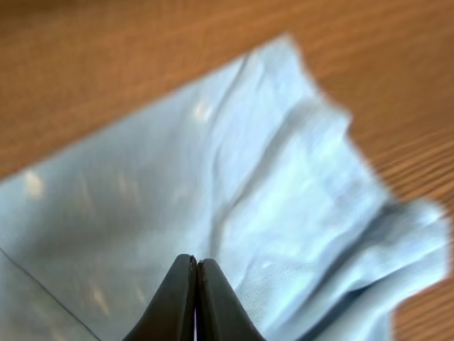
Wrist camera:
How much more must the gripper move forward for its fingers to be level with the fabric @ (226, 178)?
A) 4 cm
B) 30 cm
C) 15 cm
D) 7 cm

D)

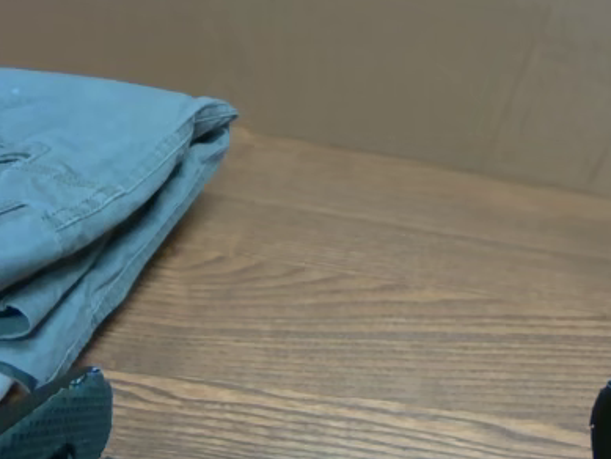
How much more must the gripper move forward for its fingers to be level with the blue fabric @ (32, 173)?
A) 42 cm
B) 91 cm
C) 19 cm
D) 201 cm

C)

